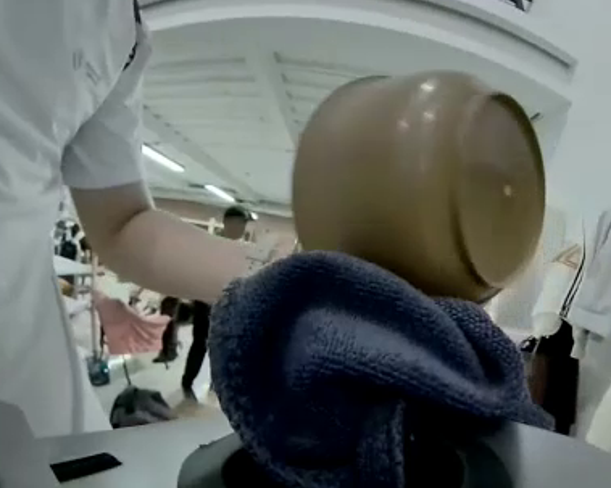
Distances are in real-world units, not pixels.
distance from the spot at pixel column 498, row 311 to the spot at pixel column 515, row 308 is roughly 8.2 cm
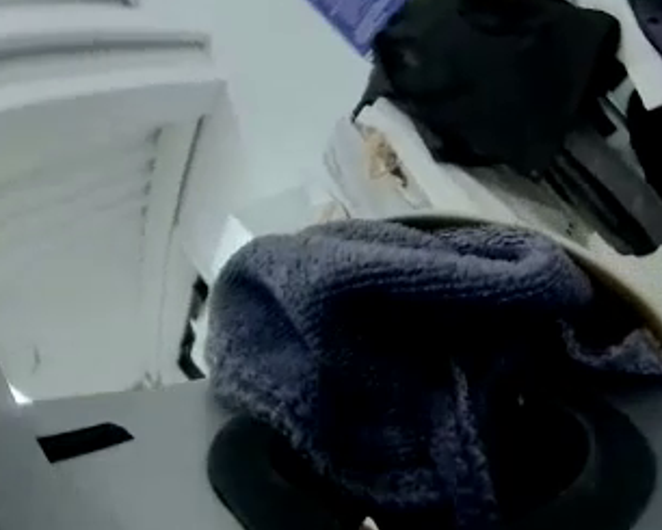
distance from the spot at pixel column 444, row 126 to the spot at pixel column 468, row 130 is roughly 6.8 cm
